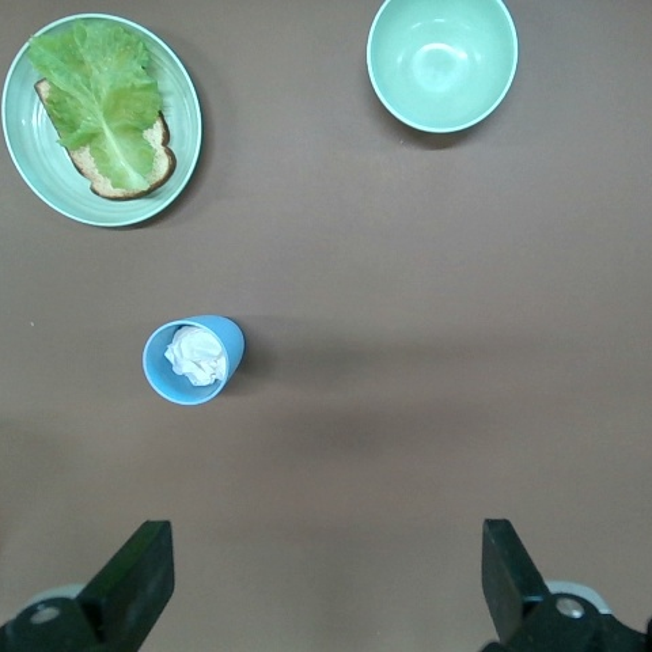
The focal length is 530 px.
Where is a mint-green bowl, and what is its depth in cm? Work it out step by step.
Location: (442, 55)
Edge pixels: (368, 66), (515, 66)
Span in the image = 515 - 368 = 147 px
Actual span ≈ 13.3 cm
Depth = focal length × actual span / span in the image = 530 × 13.3 / 147 = 48.0 cm
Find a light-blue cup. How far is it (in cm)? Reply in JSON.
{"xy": [175, 387], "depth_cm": 50.6}
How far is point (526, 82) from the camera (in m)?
0.519
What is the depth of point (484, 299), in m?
0.560
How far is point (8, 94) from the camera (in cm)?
51.4
